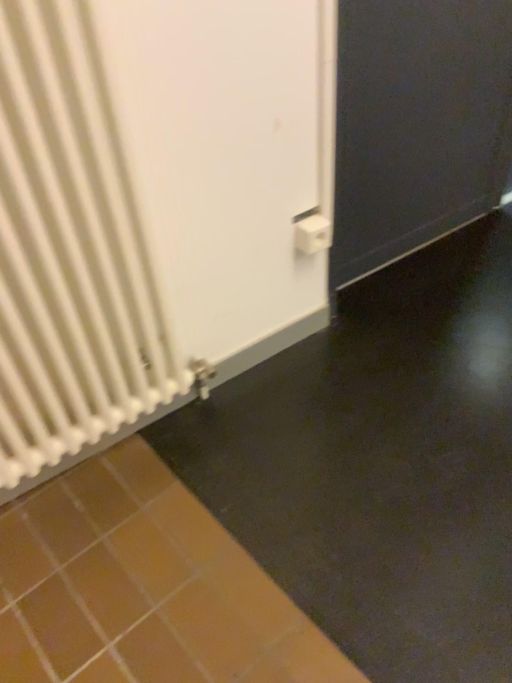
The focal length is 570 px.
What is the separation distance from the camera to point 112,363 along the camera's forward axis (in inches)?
47.8

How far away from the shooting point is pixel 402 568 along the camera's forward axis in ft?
3.75

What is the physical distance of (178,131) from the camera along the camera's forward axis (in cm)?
111

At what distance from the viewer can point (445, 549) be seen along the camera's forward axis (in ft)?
3.81

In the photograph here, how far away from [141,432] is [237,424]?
25 centimetres

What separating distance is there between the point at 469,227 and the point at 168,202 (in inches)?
50.2

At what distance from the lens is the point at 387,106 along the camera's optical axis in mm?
1548

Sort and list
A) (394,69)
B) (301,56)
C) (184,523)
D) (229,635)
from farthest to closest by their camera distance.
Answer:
(394,69) > (184,523) > (301,56) > (229,635)

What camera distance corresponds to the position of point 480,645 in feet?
3.37

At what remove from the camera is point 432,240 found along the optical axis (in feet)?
6.50

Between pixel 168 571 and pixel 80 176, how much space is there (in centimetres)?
79

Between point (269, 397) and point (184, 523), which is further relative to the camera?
point (269, 397)

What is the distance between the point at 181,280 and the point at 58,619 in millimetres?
740

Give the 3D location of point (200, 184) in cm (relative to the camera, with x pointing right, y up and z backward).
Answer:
(-12, 32, -120)

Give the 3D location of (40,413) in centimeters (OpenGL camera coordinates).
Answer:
(-44, -16, -117)

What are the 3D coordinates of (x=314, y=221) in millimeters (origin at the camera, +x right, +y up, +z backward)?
(151, 284, -1442)

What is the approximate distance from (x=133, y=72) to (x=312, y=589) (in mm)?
1020

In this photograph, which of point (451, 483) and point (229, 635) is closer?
point (229, 635)

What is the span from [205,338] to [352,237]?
60cm

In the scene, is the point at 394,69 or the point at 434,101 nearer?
the point at 394,69

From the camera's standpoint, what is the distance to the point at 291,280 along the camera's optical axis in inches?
59.9

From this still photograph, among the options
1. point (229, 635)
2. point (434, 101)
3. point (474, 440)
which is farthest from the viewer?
point (434, 101)

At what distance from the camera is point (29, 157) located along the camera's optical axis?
893 millimetres
